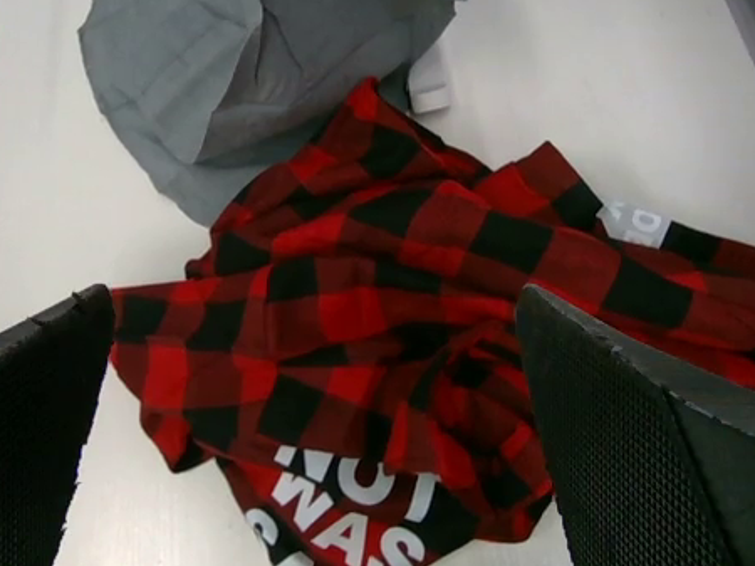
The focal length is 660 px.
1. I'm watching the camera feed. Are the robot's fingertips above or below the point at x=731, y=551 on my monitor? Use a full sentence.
The robot's fingertips appear above the point at x=731, y=551 in the 2D image.
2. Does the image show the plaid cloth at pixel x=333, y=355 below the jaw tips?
Yes.
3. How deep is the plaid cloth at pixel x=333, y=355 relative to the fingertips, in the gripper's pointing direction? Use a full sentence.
Ignoring sideways offset, the plaid cloth is ahead of the fingertips along the gripper's axis by 107 mm.
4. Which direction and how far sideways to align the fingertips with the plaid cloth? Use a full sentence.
Centering the tool tip on the plaid cloth calls for a sideways translation of 8 mm to the right.
